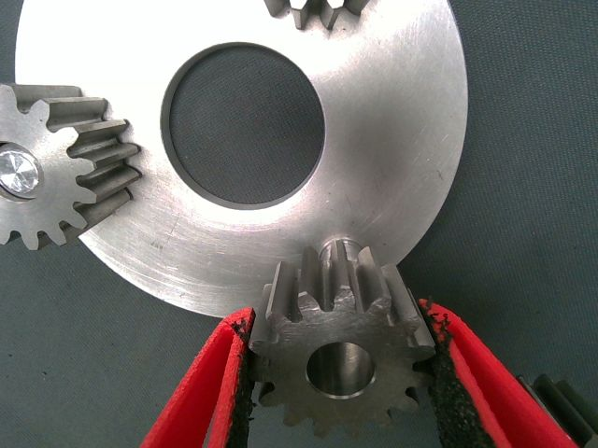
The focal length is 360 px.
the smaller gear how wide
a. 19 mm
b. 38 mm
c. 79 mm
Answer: b
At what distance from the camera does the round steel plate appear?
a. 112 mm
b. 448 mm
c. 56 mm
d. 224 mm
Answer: a
